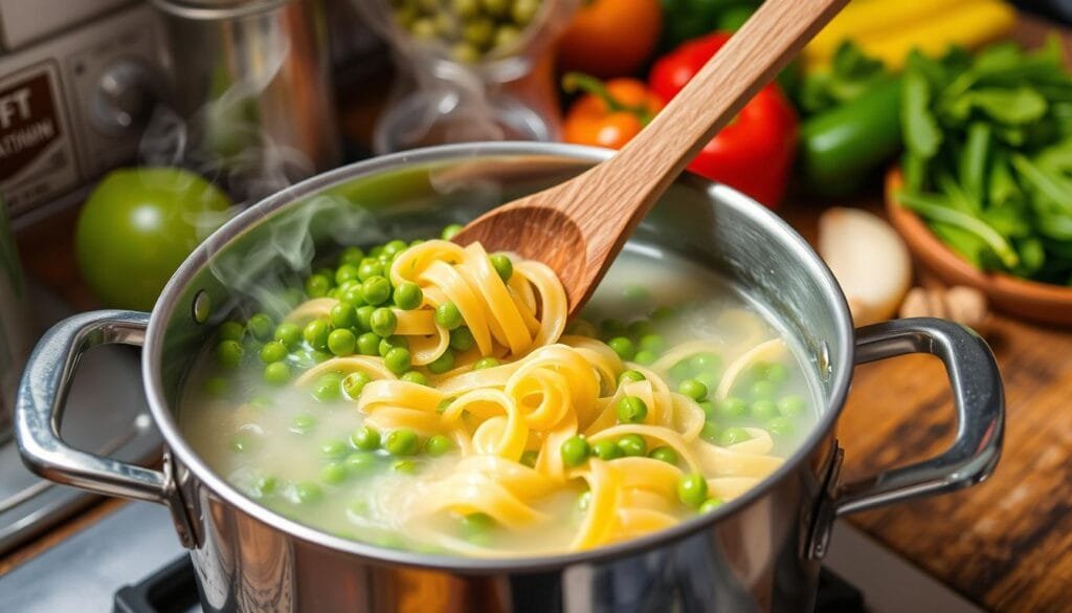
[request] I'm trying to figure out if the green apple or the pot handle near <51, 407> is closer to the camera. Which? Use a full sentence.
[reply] Of the two, the green apple and the pot handle near <51, 407>, the one nearest the camera is the pot handle.
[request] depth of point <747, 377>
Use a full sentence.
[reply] Looking through the camera, point <747, 377> is about 0.695 metres away.
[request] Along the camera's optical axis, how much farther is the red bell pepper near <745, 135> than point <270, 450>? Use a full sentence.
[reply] The red bell pepper near <745, 135> sits deeper in the scene than point <270, 450>, by 0.234 metres.
